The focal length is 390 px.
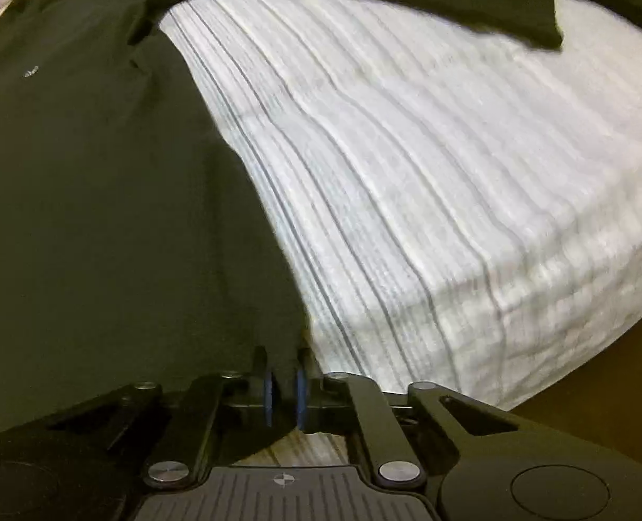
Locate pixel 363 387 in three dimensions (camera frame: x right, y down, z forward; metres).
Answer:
(0.011, 0.032, 0.096)

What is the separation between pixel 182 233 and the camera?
0.657 ft

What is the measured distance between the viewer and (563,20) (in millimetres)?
301

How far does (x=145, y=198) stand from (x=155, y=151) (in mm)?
36

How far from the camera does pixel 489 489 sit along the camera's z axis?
5.3 centimetres

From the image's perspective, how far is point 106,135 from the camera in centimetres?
23.8

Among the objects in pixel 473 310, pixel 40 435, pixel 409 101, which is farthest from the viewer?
pixel 409 101

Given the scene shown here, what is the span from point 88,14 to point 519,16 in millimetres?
450

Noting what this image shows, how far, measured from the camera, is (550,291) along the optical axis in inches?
7.53

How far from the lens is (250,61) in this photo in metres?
0.270

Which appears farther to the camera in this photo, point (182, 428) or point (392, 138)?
point (392, 138)

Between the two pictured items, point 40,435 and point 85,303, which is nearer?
point 40,435

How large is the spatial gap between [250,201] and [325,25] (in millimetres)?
186

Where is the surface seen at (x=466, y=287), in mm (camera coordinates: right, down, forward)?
(71, 13, 183)

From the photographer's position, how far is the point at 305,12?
0.291 metres

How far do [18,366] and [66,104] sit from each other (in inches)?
8.66

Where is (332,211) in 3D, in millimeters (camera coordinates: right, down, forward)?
(6, -25, 202)

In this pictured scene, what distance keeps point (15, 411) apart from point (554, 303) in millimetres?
299

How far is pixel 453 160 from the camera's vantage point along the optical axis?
220 mm

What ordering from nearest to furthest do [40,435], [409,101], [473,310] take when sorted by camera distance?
[40,435]
[473,310]
[409,101]

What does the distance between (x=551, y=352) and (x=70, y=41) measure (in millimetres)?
503

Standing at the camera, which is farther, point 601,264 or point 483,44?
point 483,44

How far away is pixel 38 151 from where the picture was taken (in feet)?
0.793
